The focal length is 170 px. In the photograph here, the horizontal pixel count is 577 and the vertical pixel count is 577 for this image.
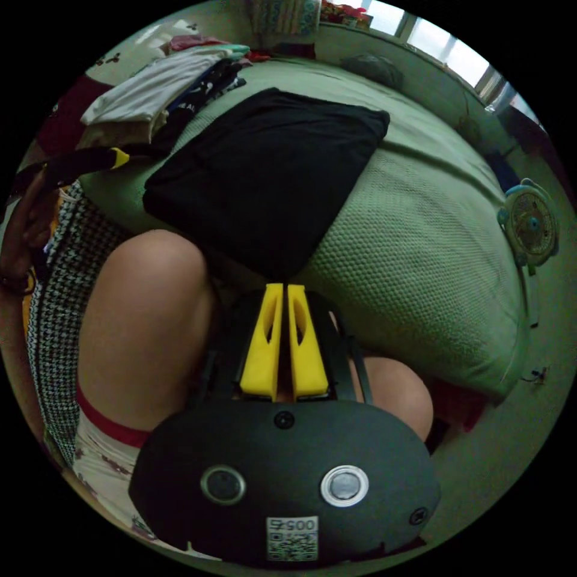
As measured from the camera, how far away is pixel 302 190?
0.656ft

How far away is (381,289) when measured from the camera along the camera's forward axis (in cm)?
19.2

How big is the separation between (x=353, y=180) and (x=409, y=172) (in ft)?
0.548

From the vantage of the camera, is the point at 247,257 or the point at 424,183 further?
the point at 424,183

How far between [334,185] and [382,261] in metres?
0.124

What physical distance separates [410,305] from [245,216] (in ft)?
0.799

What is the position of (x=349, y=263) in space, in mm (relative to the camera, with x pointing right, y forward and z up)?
(71, 193, 36)

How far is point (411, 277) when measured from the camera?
19.1cm

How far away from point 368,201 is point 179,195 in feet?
0.946

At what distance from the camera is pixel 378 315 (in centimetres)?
20.0

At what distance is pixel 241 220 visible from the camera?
0.196 m

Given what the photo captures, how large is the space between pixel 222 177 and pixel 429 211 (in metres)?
0.343

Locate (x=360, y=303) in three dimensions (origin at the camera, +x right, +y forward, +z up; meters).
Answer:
(0.089, 0.200, -0.013)

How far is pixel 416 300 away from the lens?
18.9cm

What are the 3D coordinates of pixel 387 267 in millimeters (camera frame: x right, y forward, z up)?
(124, 192, 32)

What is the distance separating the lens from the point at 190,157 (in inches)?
8.41

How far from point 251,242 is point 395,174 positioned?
282 millimetres

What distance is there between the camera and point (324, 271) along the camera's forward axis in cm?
19.6

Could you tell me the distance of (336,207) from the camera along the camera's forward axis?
0.198 meters

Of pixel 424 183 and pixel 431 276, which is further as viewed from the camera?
pixel 424 183
